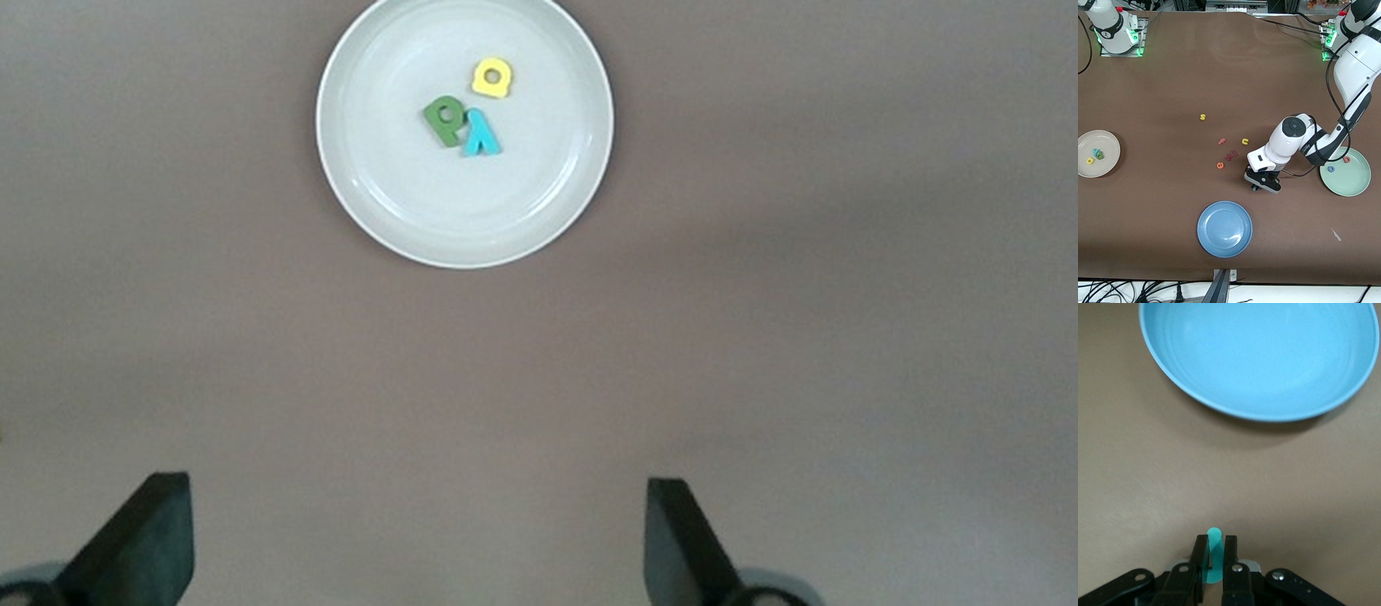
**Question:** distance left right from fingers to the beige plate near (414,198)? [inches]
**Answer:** left by 1.1 inches

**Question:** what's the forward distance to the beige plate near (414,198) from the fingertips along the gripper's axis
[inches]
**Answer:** 15.3 inches

